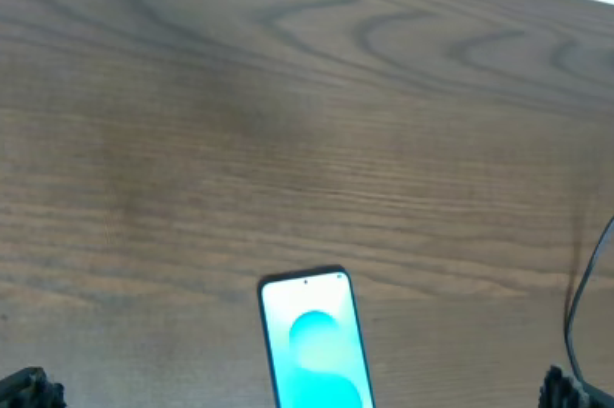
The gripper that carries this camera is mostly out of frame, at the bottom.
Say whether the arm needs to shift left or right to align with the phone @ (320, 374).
Right
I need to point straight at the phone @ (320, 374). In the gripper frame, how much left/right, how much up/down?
12 mm to the right, 194 mm down
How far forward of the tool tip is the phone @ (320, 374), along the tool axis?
About 219 mm
